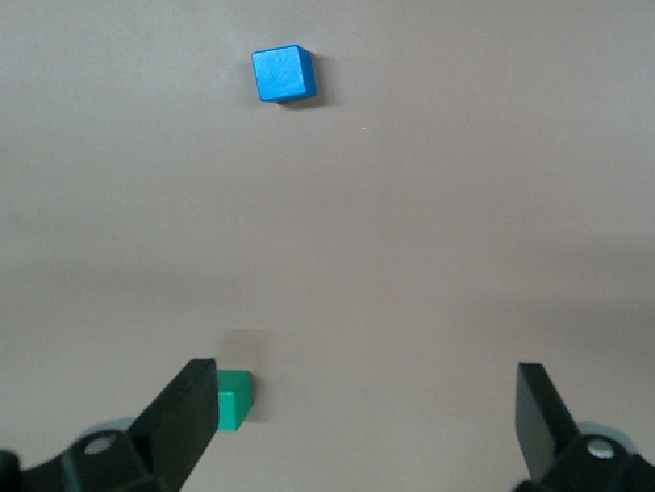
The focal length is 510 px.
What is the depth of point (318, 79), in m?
0.556
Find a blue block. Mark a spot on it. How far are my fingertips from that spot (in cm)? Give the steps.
Where the fingertips would meet: pixel (372, 375), depth ≈ 16.4 cm
Blue block: pixel (284, 70), depth ≈ 50.9 cm
Ahead = object depth - fingertip depth = 50.9 - 16.4 = 34.5 cm
Right of the fingertips ≈ -11.0 cm
Down from the fingertips ≈ -18.0 cm
Distance = sqrt(ahead^2 + right^2 + down^2) = sqrt(34.5^2 + (-11.0)^2 + (-18.0)^2) = 40.4 cm
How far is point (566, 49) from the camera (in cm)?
53.8
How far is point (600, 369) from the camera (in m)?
0.585
